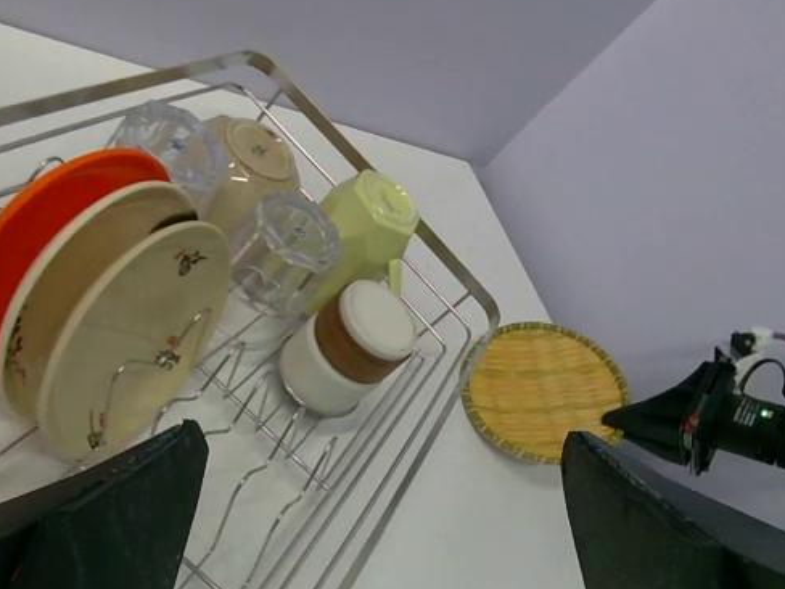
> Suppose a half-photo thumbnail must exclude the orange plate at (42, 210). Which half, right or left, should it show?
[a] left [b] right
b
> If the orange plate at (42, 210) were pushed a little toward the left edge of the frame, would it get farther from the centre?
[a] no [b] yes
b
